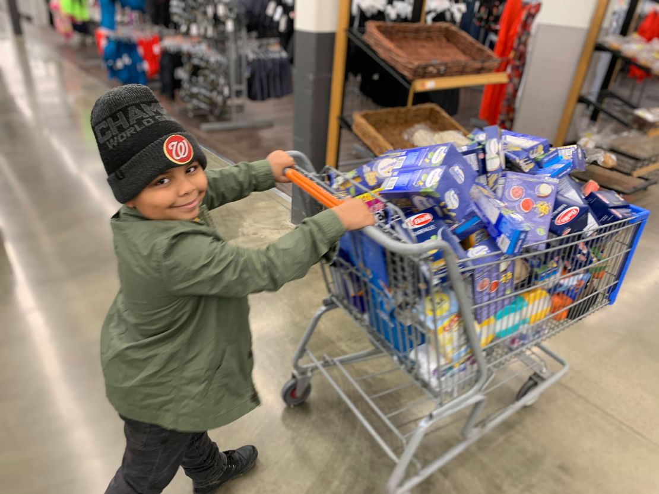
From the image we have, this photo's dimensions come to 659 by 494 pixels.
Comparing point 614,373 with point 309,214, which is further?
point 614,373

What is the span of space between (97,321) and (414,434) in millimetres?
1806

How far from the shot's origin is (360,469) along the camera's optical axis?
6.06 feet

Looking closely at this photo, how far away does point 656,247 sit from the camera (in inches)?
135

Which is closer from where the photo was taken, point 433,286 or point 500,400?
point 433,286

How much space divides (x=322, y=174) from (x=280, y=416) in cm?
104

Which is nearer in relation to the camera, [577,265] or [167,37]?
[577,265]

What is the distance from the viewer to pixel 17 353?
91.3 inches

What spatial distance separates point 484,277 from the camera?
4.53 ft

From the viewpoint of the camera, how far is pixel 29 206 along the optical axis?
3723 millimetres

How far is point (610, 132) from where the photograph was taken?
4652 mm

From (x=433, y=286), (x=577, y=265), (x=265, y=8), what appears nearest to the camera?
(x=433, y=286)

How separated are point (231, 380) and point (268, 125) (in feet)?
16.7

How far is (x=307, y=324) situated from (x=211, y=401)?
1255 mm

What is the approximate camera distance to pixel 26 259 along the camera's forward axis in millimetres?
3066

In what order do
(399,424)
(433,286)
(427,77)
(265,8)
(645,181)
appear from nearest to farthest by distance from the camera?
(433,286) → (399,424) → (427,77) → (645,181) → (265,8)

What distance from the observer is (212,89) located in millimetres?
5656

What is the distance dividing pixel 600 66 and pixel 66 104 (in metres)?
7.05

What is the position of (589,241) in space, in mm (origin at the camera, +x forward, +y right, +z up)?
(1580, 840, 19)

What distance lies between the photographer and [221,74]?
18.1 ft

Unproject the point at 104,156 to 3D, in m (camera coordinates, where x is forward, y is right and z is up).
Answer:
(1.11, -0.51, 0.21)

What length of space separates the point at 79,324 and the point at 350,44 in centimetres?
285

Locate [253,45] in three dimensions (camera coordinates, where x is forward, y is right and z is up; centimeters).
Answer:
(554, -86, 228)
